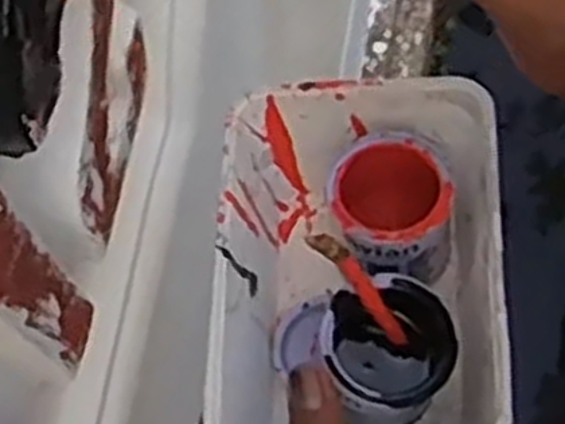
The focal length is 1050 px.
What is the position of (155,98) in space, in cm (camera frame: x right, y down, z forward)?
(-6.4, -5.7, 53.7)

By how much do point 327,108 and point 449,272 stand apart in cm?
9.9

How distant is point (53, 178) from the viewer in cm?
40.3

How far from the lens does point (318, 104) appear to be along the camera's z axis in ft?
1.586

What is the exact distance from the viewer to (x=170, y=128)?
54.3 centimetres

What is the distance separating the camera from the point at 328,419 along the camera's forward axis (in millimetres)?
392

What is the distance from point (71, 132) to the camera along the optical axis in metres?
0.395

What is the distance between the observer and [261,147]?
1.650ft

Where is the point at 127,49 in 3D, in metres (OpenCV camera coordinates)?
(-0.064, -0.067, 0.441)

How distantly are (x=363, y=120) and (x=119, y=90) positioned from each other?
0.377 feet

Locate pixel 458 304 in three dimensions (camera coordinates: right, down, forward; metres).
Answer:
(0.083, 0.044, 0.496)

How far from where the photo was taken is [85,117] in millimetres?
393

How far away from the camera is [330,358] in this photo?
1.408ft

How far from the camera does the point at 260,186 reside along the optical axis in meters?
0.507
